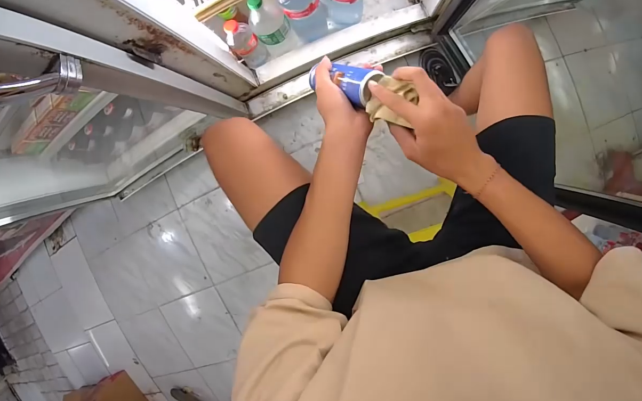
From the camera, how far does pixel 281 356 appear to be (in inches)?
12.05

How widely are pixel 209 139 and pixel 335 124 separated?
0.207 meters

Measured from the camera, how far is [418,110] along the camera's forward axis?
35.3 cm

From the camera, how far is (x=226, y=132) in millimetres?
474

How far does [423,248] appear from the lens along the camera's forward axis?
0.481m

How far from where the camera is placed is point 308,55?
810mm

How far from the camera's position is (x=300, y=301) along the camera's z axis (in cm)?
38.5

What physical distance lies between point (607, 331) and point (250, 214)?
0.469 meters

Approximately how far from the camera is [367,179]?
1.009m

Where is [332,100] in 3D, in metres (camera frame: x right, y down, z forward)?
(0.013, -0.131, 0.419)

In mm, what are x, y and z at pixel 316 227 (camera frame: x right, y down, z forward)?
(-6, 34, 409)

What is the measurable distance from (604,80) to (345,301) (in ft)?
4.526

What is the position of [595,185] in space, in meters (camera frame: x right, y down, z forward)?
(1.012, -0.065, 0.911)

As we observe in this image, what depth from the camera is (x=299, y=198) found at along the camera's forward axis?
444mm

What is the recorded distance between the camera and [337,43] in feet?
2.596

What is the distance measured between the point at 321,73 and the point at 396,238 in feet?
0.890
